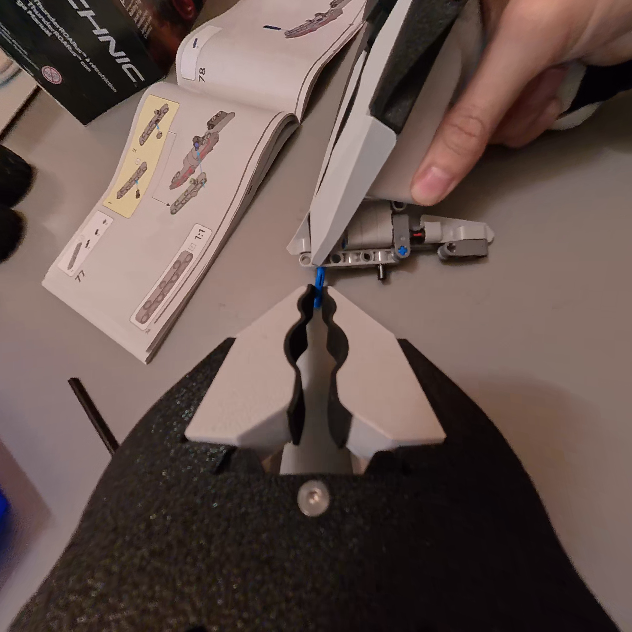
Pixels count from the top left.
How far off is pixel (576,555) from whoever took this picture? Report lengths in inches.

4.1 inches.

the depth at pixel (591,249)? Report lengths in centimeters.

13.1 centimeters.

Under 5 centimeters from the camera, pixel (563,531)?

No.

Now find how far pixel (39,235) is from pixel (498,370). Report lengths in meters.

0.347 meters.

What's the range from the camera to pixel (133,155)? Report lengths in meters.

0.211 meters.

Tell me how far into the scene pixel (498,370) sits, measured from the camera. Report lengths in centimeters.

12.6 centimeters.

